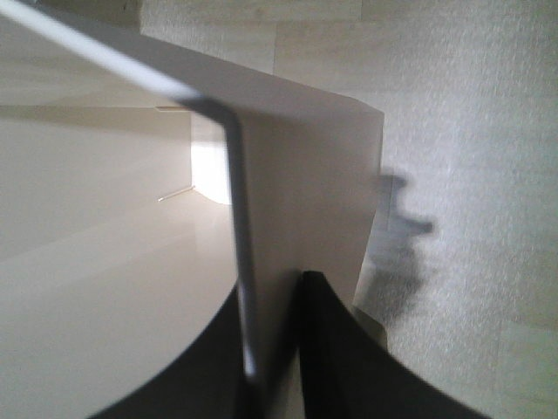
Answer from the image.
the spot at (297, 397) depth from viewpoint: 126 millimeters
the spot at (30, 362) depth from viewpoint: 263 millimeters
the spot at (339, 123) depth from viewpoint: 179 millimeters
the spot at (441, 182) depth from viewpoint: 700 millimeters
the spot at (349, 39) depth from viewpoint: 702 millimeters
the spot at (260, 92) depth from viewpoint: 128 millimeters
